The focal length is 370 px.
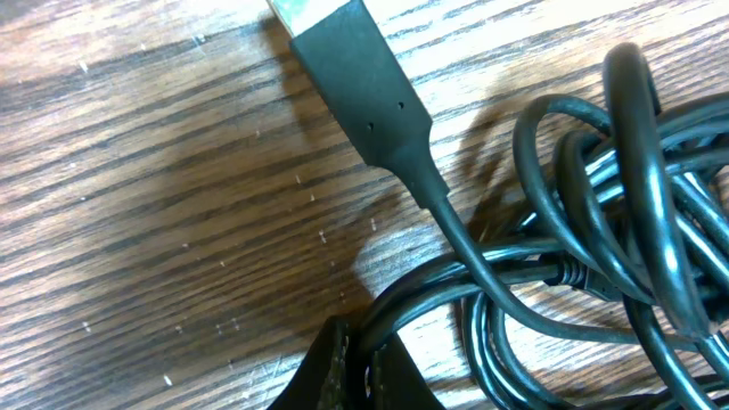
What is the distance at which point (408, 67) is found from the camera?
0.279 feet

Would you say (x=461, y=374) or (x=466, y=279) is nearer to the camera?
(x=466, y=279)

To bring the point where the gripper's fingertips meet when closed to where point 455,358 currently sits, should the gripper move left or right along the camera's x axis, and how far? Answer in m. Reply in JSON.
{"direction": "right", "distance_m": 0.026}

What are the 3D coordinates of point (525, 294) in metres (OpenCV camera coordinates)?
(0.045, 0.025, 0.103)

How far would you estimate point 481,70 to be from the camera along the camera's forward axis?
0.088 m

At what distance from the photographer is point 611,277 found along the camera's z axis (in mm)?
65

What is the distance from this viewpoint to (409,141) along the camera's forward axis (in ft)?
0.206

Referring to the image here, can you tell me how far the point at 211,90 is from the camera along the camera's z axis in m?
0.079

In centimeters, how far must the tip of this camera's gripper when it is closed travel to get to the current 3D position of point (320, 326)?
1.1

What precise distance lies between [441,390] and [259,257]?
0.065m

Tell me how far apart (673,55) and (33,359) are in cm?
17.4

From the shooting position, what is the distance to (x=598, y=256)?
0.063 meters

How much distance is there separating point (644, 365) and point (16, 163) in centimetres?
17.6

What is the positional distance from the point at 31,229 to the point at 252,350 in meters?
0.056

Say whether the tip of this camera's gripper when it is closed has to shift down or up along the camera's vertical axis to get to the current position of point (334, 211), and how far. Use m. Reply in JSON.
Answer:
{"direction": "up", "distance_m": 0.032}

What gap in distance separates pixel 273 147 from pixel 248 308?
0.040 metres

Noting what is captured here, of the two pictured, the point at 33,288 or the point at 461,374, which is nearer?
the point at 33,288

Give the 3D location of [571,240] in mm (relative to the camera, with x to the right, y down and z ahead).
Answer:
(36, 6, 65)

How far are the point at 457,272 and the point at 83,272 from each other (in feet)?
0.281

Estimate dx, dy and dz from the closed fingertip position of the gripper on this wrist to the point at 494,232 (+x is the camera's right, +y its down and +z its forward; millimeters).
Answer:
(34, -27, 1)

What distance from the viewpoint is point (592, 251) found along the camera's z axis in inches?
2.49

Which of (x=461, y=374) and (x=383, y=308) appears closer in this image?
(x=383, y=308)

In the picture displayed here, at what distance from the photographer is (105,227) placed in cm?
8.2

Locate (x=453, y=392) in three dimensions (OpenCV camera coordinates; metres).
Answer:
(0.026, 0.054, 0.107)

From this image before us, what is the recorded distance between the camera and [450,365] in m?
0.105
